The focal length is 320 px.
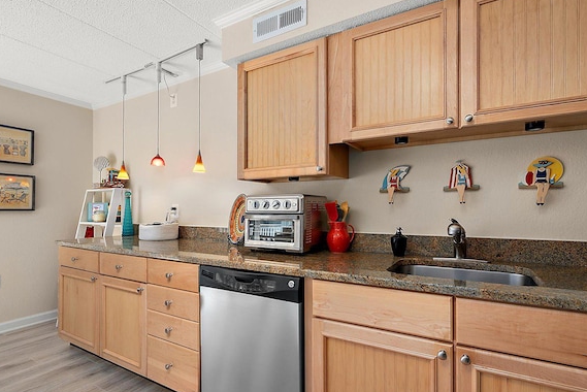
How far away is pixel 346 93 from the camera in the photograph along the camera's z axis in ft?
5.53

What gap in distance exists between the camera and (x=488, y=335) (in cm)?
105

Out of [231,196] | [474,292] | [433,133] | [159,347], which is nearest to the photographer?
[474,292]

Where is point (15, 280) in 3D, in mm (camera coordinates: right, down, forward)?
(-2651, 804, 3142)

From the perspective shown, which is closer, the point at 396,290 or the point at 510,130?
the point at 396,290

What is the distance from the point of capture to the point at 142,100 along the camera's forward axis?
3235 millimetres

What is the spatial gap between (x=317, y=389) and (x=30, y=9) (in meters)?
2.61

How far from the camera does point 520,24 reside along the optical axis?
1.28 m

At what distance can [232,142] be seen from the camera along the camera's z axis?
2606 mm

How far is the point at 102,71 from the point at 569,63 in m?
3.22

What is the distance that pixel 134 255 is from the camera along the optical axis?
202cm

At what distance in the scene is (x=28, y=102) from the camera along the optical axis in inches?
127

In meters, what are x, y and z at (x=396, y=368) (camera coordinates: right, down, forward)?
(0.40, 0.66, 1.21)

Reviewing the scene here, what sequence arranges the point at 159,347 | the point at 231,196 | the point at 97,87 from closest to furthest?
the point at 159,347
the point at 231,196
the point at 97,87

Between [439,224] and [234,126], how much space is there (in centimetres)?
170

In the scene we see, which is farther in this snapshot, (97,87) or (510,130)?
(97,87)

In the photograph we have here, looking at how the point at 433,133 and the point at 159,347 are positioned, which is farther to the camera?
the point at 159,347

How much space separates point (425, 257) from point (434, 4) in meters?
1.25

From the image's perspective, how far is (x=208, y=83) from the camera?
2.75 m

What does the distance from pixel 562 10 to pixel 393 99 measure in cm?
70

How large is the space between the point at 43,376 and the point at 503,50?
329 cm

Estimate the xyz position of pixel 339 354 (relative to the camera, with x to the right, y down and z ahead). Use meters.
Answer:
(0.20, 0.67, 1.35)

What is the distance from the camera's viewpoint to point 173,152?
9.77ft
